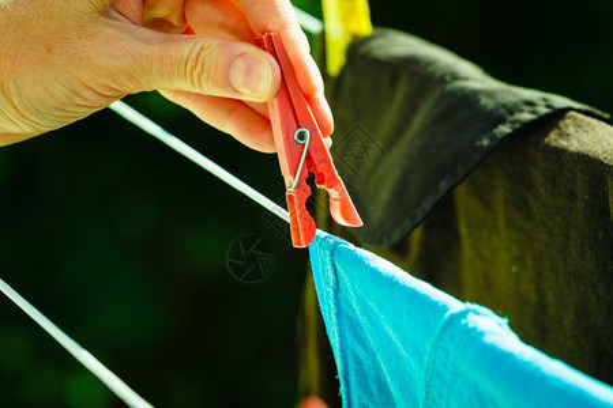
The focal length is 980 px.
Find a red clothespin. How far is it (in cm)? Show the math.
Location: (303, 153)
Edges: (270, 33), (313, 237)
Apparent size = sqrt((313 - 270)^2 + (237 - 33)^2) = 208 px
Actual size ≈ 7.2 cm
Depth = focal length * actual size / apparent size = 980 * 7.2 / 208 = 33.9 cm
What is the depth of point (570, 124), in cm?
39.2
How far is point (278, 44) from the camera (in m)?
0.350
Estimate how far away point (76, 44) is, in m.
0.372
